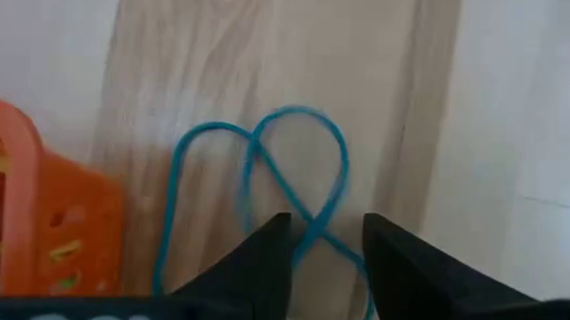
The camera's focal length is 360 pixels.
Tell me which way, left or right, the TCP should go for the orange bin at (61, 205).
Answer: left
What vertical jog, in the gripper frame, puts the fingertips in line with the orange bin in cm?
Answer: up by 2.6 centimeters
